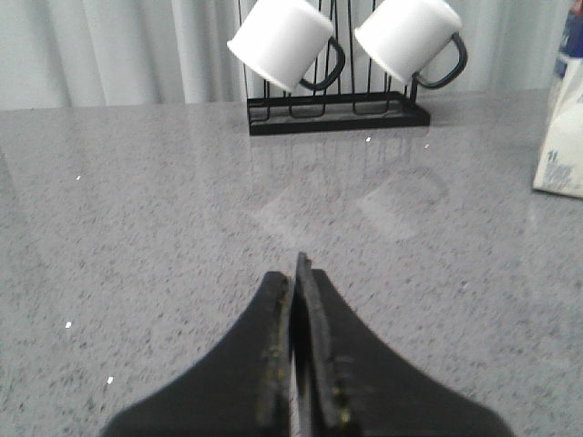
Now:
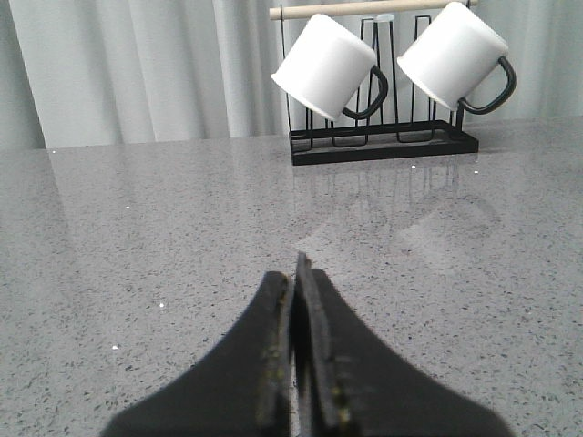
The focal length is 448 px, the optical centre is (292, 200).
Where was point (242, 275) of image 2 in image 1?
[198, 250]
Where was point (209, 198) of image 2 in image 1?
[163, 169]
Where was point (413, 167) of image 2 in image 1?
[367, 139]
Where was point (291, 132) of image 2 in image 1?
[248, 100]
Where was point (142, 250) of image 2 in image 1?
[94, 224]
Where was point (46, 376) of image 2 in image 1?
[1, 354]
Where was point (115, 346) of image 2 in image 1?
[68, 323]
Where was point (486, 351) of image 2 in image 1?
[424, 322]
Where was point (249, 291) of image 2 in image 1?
[204, 267]
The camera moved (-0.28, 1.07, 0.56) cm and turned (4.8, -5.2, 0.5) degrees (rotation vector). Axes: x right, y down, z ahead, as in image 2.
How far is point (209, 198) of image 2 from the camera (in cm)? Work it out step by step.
Same point in image 1: (163, 169)
Lens distortion: small
With the camera's turn undone = (163, 169) rotated by (-4.8, 5.2, -0.5) degrees = (206, 208)
Parallax in y = 208 − 198 = 10 px
Pixels from centre = 208 − 200 = 8 px
Depth = (focal length × move down − pixels from centre × move ahead) / parallax = (448 × 1.07 − 8 × 0.56) / 10 = (479.36 − 4.48) / 10 = 474.88 / 10 = 47.5 cm
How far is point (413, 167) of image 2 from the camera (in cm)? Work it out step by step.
Same point in image 1: (367, 139)
Lens distortion: small
With the camera's turn undone = (367, 139) rotated by (-4.8, 5.2, -0.5) degrees = (408, 175)
Parallax in y = 175 − 167 = 8 px, too small to triangulate
Estimated depth ≈ 52.1 cm
